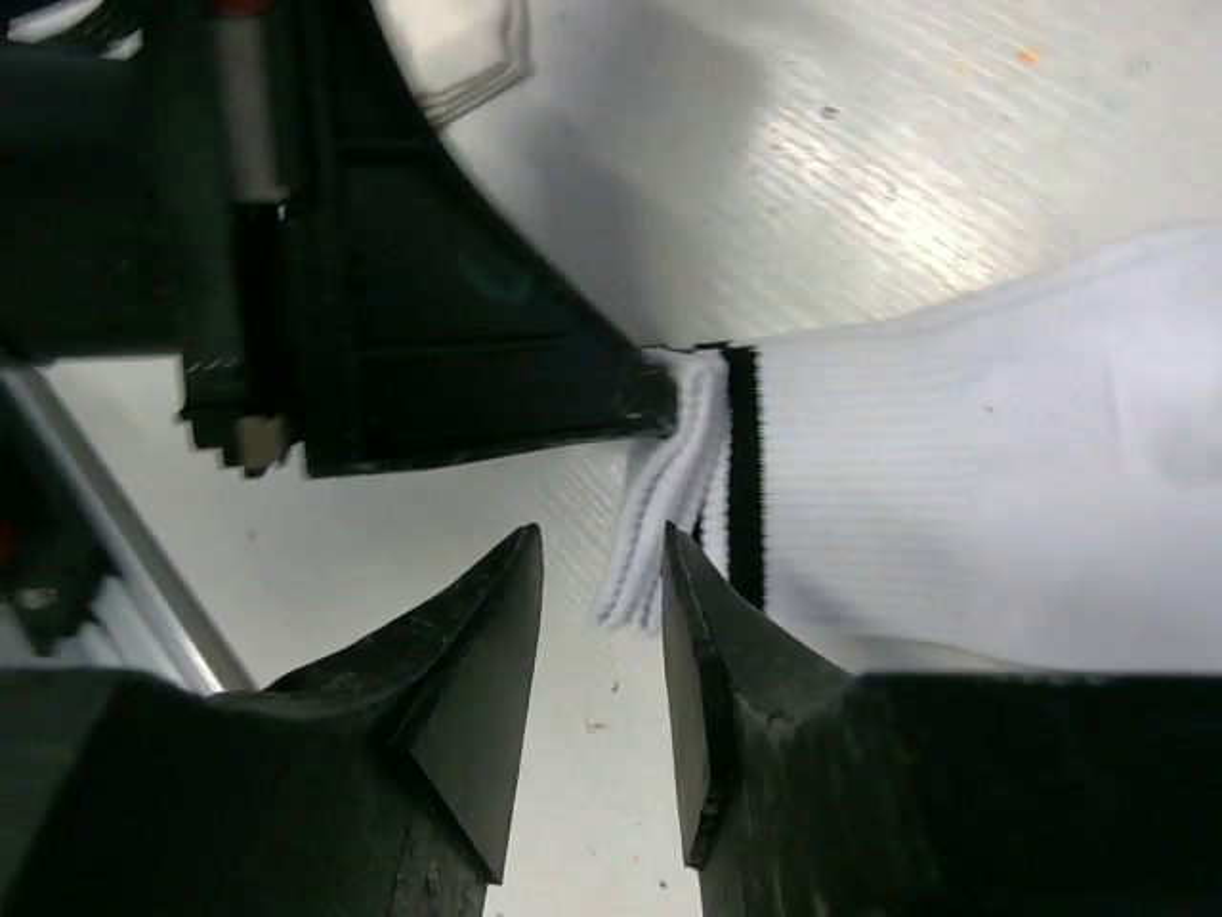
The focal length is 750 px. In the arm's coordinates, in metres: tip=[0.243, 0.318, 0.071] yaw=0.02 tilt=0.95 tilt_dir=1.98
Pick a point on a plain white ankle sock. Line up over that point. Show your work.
Plain white ankle sock: at (982, 472)
Going straight down, the gripper lands at: (710, 520)
Gap right in the picture: about 0.065 m
Gap up in the picture: about 0.014 m
Picture right, in the arm's axes = (cos(yaw), sin(yaw)) = (cos(0.02), sin(0.02)) = (1.000, 0.020)
Picture up, in the arm's axes = (-sin(yaw), cos(yaw)) = (-0.020, 1.000)
Move = gap right * picture right + gap up * picture up = 0.065 * (1.000, 0.020) + 0.014 * (-0.020, 1.000) = (0.065, 0.015) m
Goal = tip + move = (0.243, 0.318) + (0.065, 0.015) = (0.308, 0.333) m
Distance to move = sqrt(0.065^2 + 0.015^2) = 0.067 m
Lined up before moving (within 0.02 m)? 0.067 >= 0.02, so no
